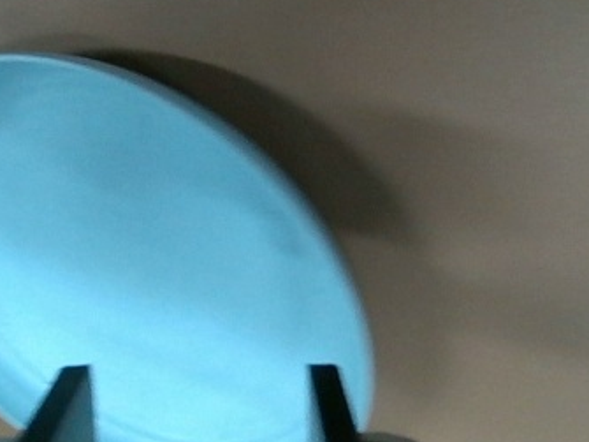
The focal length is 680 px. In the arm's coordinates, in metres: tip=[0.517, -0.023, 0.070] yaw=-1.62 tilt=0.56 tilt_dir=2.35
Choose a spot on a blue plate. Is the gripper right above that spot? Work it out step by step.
Blue plate: pixel (71, 217)
Where the gripper would land: (296, 227)
Gap right in the image ≈ -0.089 m
Gap up in the image ≈ -0.019 m
Image right, in the arm's axes = (cos(yaw), sin(yaw)) = (cos(-1.62), sin(-1.62)) = (-0.049, -0.999)
Image up, in the arm's axes = (-sin(yaw), cos(yaw)) = (0.999, -0.049)
Move = gap right · image right + gap up · image up = -0.089 · (-0.049, -0.999) + (-0.019) · (0.999, -0.049) = (-0.015, 0.090) m
Goal = tip + move = (0.517, -0.023) + (-0.015, 0.090) = (0.502, 0.067) m
Distance to move = √((-0.015)² + 0.090²) = 0.091 m
Lined up (within 0.02 m)? 0.091 ≥ 0.02, so no
